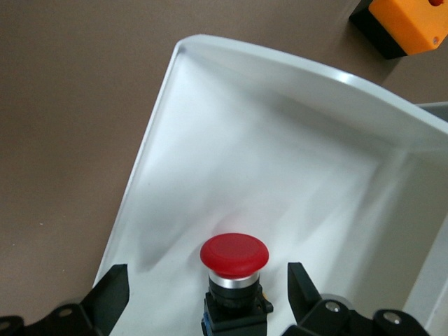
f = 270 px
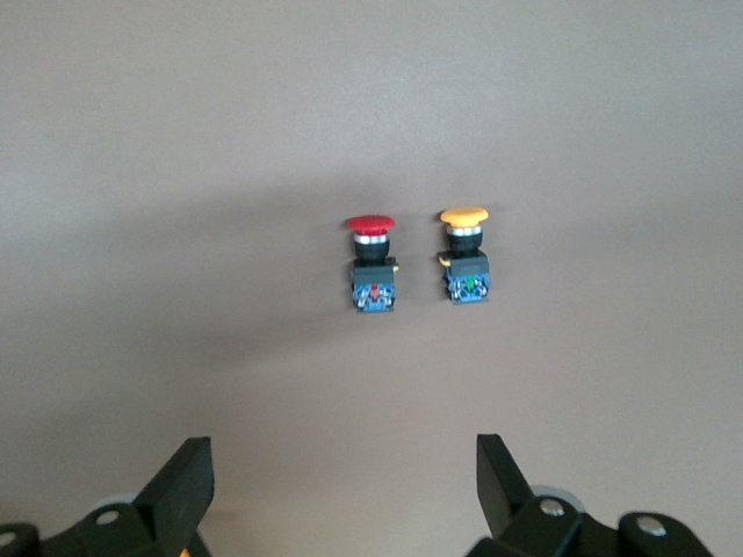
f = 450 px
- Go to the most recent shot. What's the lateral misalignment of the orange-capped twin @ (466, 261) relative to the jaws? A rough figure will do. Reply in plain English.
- Best guess: 0.09 meters right.
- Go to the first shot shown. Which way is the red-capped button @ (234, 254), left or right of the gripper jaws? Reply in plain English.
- I'm going with right.
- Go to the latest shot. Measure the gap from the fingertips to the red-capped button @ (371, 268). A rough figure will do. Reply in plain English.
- Looks like 0.22 meters.
